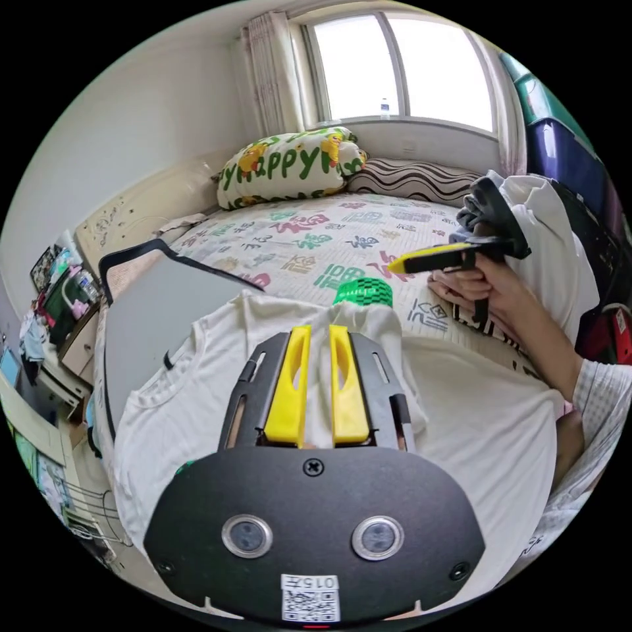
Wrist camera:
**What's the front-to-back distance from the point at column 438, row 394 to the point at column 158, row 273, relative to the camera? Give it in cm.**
Roughly 43.2 cm

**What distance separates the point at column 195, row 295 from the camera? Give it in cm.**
Roughly 40.7 cm

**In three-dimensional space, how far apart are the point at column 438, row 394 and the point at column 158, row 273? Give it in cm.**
Roughly 99.1 cm

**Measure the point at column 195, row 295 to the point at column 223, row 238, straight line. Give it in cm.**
Roughly 43.9 cm

